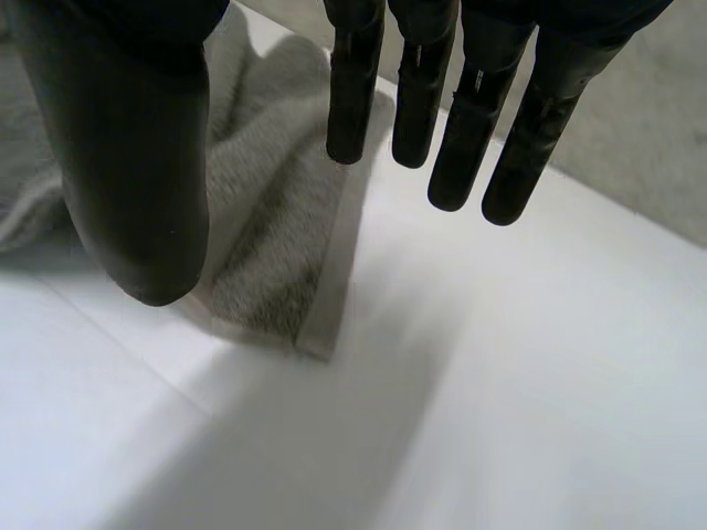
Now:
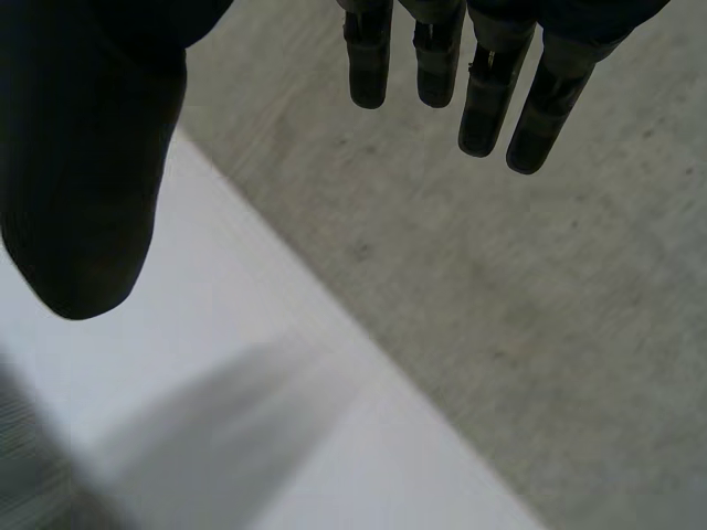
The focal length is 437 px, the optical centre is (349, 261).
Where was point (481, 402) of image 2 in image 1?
[688, 192]
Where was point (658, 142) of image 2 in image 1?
out of view
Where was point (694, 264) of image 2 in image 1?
out of view
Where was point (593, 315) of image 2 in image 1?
out of view
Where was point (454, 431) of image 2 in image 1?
[663, 228]
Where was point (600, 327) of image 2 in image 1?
out of view
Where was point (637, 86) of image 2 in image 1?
out of view
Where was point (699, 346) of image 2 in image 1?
out of view
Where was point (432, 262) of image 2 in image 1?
[606, 71]
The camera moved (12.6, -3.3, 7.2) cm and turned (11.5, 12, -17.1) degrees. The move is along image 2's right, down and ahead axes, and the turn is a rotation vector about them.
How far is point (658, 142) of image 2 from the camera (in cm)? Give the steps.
Match in image 1: out of view, so can't triangulate
Estimated depth ≈ 41.6 cm
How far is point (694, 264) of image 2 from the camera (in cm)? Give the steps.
Match in image 1: out of view, so can't triangulate
Estimated depth ≈ 41.8 cm
